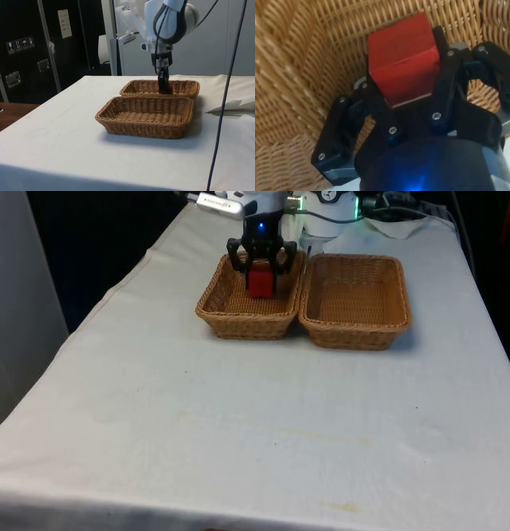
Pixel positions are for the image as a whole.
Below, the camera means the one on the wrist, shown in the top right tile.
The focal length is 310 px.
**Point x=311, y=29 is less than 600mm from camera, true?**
Yes

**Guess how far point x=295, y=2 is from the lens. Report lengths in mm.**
Approximately 223mm.

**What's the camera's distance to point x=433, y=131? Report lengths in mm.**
Approximately 137mm.

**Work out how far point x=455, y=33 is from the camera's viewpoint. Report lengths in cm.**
Its depth is about 27.2cm.

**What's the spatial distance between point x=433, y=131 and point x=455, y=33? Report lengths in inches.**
Estimated: 6.2in.

